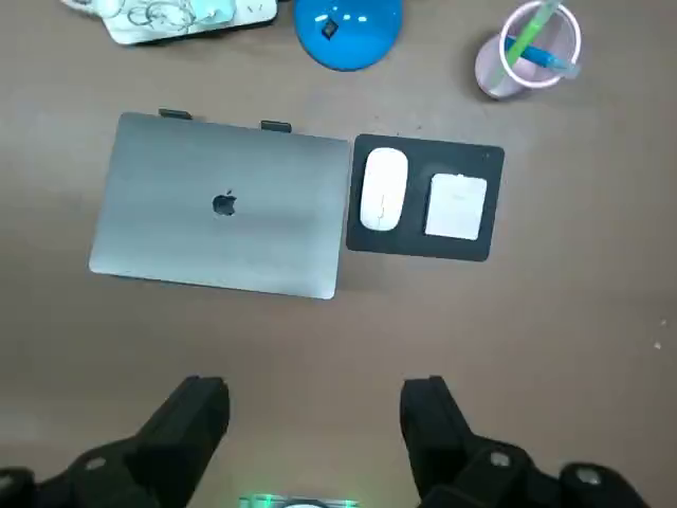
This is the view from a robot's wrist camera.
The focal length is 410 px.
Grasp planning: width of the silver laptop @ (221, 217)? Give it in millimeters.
210
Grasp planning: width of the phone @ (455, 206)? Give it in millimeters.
77
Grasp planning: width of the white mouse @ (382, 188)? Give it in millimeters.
59
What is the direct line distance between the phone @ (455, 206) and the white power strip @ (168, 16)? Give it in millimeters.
426
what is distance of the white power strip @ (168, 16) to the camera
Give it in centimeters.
45.8
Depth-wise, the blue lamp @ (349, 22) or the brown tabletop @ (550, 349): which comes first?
blue lamp
